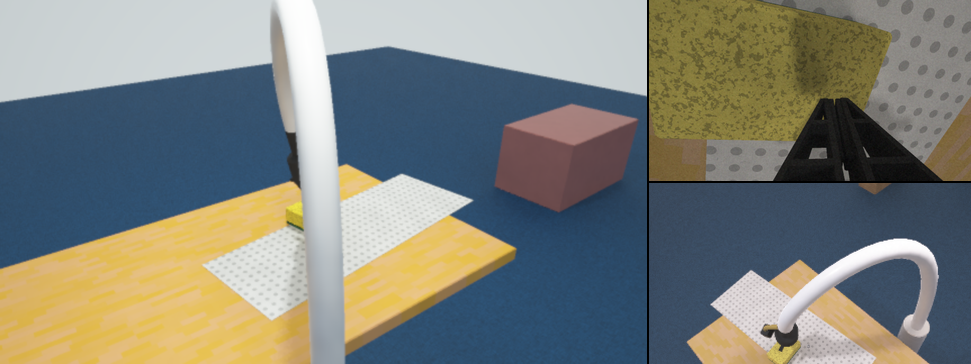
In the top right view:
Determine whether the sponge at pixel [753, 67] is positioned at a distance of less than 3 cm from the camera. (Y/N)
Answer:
N
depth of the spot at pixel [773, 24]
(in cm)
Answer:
7.1 cm
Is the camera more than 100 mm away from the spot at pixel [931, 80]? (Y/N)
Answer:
Y
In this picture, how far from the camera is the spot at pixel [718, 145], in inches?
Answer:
5.4 in
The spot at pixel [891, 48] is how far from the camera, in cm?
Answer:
12.9 cm
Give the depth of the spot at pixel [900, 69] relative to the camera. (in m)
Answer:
0.139 m
